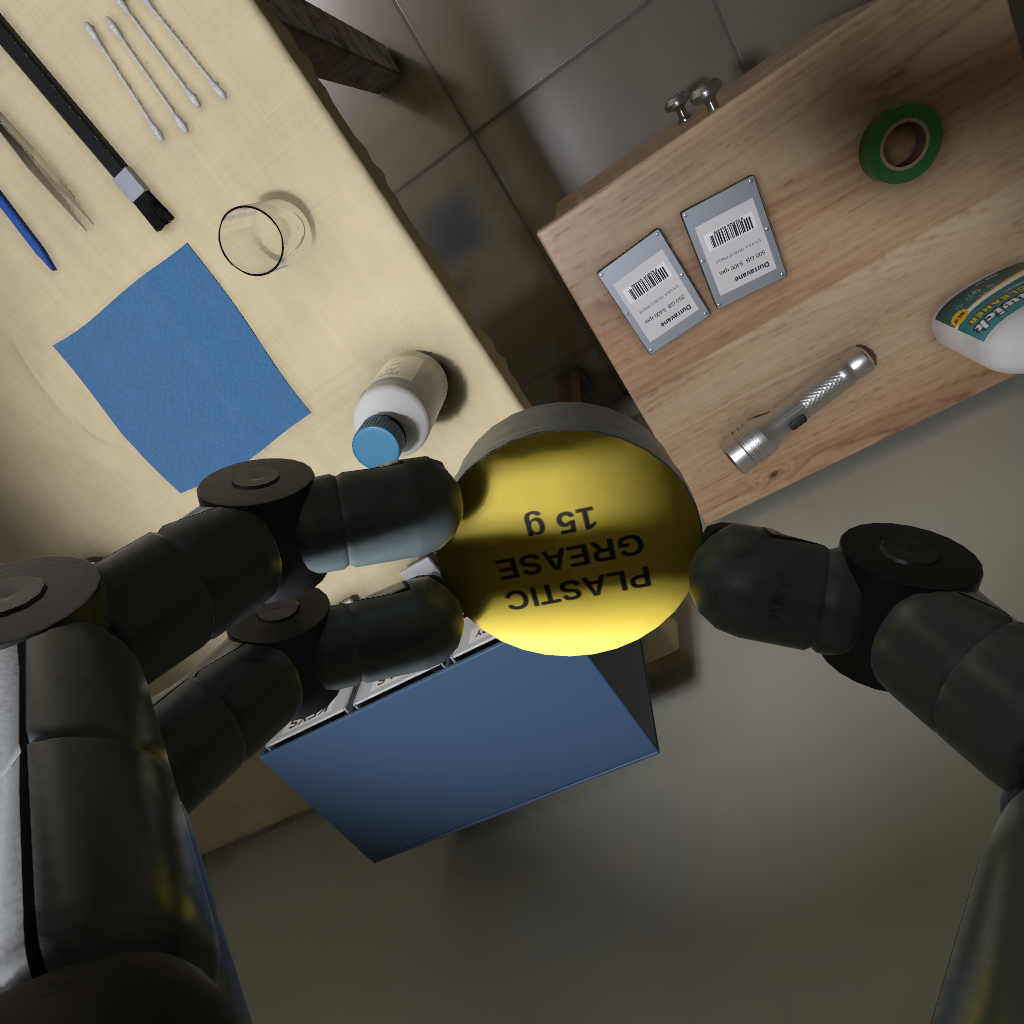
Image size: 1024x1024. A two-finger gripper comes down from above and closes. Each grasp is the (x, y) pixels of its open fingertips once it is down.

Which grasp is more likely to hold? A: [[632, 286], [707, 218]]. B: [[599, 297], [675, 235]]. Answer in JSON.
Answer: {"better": "B", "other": "finger_hits_object"}

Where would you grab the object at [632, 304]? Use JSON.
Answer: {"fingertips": [[613, 315], [685, 252]]}

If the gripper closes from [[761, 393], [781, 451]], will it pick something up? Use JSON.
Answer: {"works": true}

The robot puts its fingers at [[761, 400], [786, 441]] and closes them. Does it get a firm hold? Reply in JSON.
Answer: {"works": true}

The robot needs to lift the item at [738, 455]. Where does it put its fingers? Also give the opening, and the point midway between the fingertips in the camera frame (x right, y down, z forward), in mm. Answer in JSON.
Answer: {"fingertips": [[785, 377], [790, 435]], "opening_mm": 66, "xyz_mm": [291, -110, 722]}

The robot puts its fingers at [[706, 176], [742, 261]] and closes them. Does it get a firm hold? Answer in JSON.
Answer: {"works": false, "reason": "finger_hits_object"}

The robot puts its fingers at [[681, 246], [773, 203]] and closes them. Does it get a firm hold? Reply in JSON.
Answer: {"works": true}

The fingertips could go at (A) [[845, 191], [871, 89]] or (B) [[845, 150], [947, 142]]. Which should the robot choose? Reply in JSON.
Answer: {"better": "B", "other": "slips"}

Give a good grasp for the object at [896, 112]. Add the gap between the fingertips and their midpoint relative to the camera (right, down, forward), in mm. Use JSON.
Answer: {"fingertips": [[884, 195], [909, 90]], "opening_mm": 82, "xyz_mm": [341, -326, 608]}

